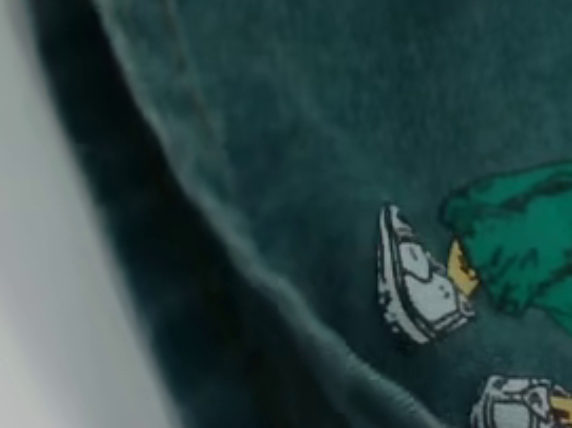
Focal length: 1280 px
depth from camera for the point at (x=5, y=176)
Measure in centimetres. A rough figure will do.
20 cm.
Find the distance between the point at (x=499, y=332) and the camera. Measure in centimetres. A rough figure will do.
21 cm.
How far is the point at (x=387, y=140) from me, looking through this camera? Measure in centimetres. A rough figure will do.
22 cm.
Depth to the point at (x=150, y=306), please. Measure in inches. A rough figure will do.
8 in.
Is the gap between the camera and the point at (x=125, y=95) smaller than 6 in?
No.
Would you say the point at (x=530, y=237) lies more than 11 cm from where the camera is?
Yes.
